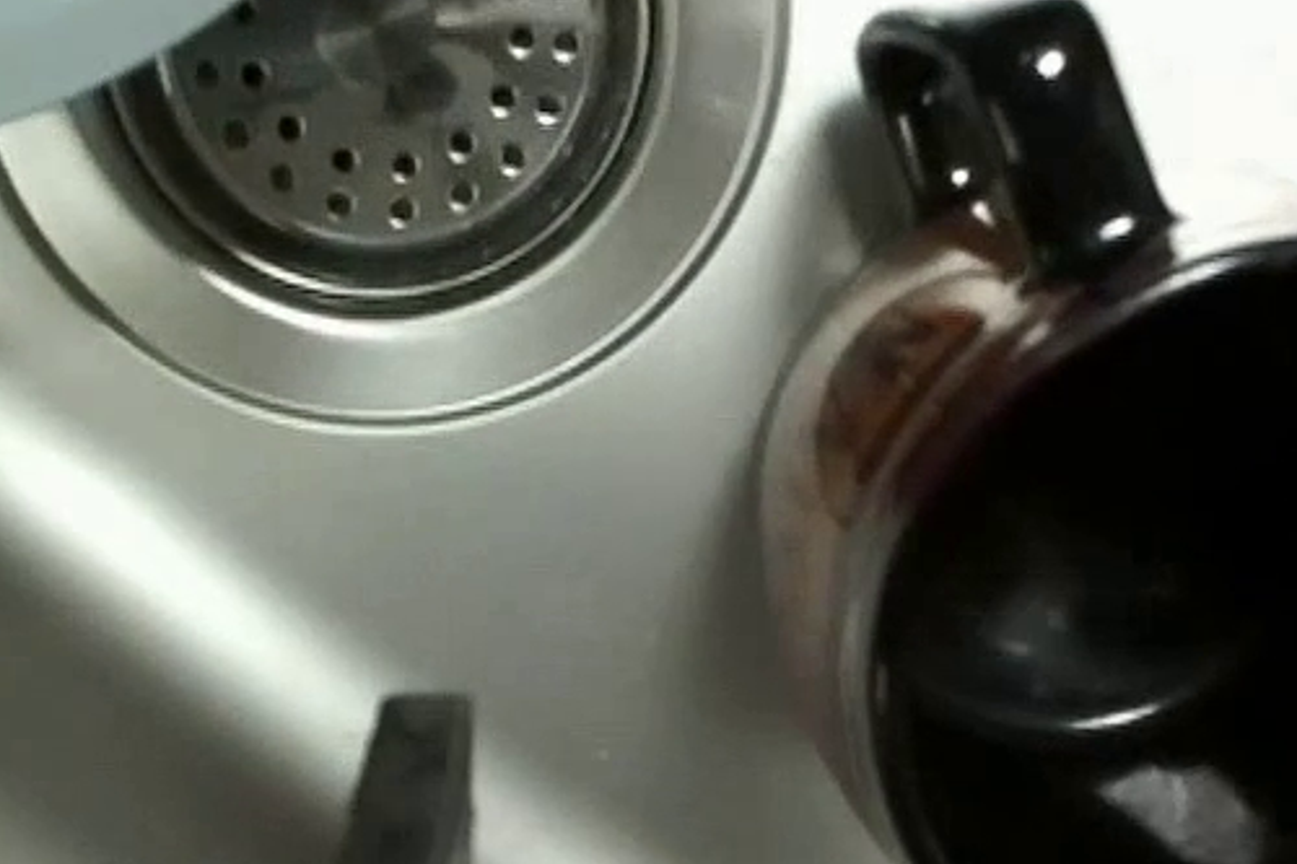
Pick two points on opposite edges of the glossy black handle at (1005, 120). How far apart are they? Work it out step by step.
True size ~ 3.1 cm
Opposite edges: (963, 11), (1068, 280)
Size in the image = sqrt((1068 - 963)**2 + (280 - 11)**2) = 289 px
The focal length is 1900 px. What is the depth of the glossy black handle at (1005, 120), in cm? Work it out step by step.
Distance = focal length * true size / size in the image = 1900 * 3.1 / 289 = 20.4 cm
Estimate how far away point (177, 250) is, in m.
0.287
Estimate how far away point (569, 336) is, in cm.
28.9
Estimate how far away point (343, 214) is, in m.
0.285
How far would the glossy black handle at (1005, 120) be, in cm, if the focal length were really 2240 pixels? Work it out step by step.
Distance = focal length * true size / size in the image = 2240 * 3.1 / 289 = 24.0 cm
